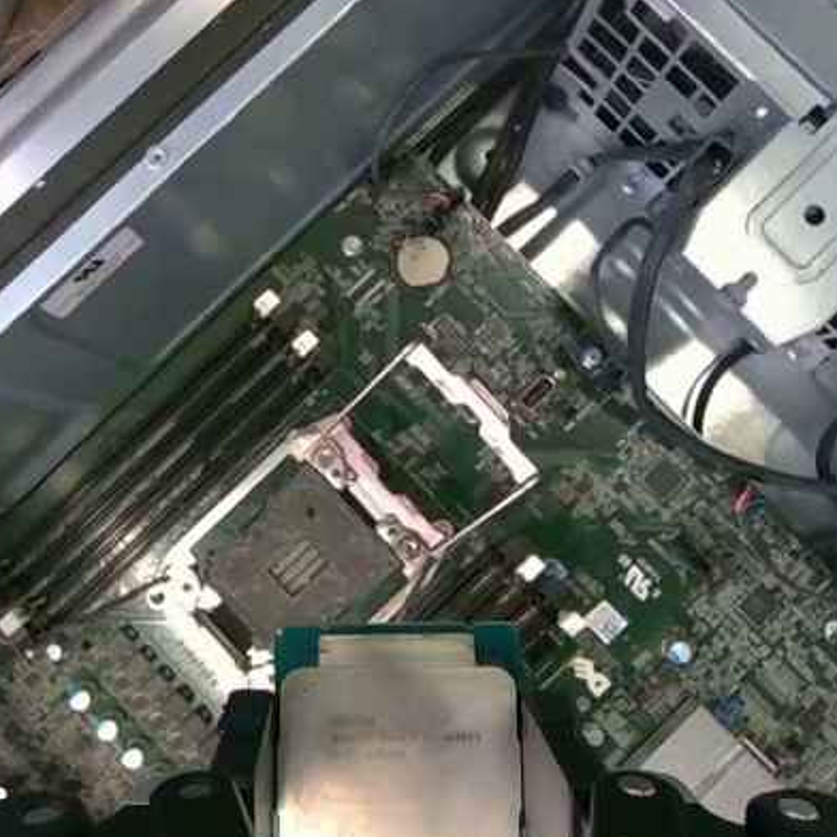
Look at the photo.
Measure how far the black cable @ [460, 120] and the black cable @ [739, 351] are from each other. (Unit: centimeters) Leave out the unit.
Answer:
14
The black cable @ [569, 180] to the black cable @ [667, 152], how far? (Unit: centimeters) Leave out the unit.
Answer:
4
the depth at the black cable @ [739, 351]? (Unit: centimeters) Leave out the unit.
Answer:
33
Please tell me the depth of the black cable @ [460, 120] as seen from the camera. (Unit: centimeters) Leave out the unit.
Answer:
35
